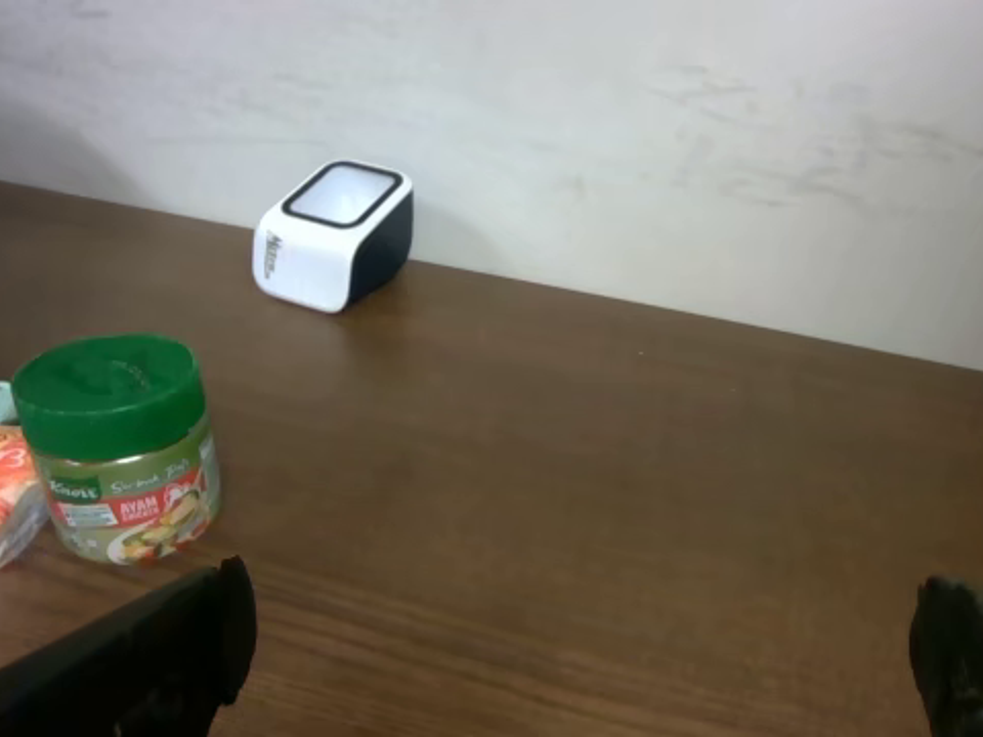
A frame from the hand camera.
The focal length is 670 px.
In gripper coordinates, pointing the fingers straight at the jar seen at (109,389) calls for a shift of 18.6 cm to the left and 4.8 cm down.
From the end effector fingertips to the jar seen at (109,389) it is 25.3 cm.
